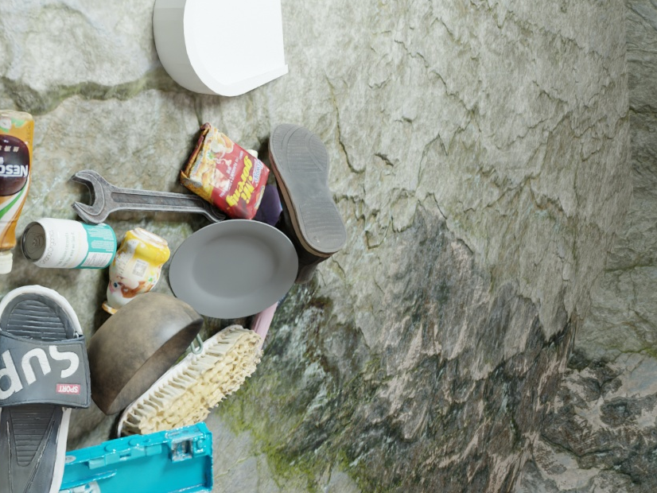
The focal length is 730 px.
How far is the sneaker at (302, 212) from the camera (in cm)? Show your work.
Edges: (278, 125), (312, 274)
Physical size parallel to the image plane ≈ 22.6 cm
Size in pixels = sqrt((312 - 278)^2 + (274 - 125)^2) = 153 px
Distance = focal length * physical size / size in pixels = 730 * 22.6 / 153 = 107.8 cm
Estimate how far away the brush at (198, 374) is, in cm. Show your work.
Edges: (119, 436), (242, 328)
Physical size parallel to the image plane ≈ 23.3 cm
Size in pixels = sqrt((242 - 119)^2 + (436 - 328)^2) = 164 px
Distance = focal length * physical size / size in pixels = 730 * 23.3 / 164 = 103.7 cm
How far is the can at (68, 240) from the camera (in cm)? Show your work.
Edges: (19, 242), (117, 242)
Physical size parallel to the image plane ≈ 11.0 cm
Size in pixels = 117 - 19 = 98 px
Distance = focal length * physical size / size in pixels = 730 * 11.0 / 98 = 81.9 cm
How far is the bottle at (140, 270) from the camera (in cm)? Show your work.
Edges: (150, 232), (111, 314)
Physical size parallel to the image plane ≈ 11.3 cm
Size in pixels = sqrt((150 - 111)^2 + (314 - 232)^2) = 91 px
Distance = focal length * physical size / size in pixels = 730 * 11.3 / 91 = 90.6 cm
